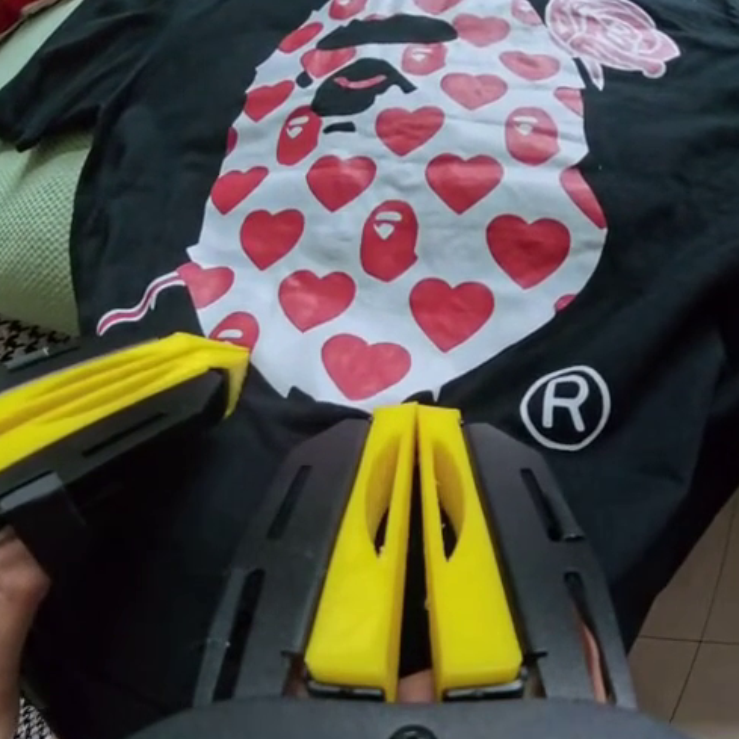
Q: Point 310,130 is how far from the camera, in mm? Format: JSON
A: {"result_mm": 254}
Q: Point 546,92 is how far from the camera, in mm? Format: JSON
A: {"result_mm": 223}
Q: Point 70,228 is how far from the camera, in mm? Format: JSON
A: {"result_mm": 305}
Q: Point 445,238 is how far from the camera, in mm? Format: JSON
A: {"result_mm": 211}
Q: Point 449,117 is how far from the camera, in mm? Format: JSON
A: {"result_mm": 230}
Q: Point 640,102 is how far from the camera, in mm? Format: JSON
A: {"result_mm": 208}
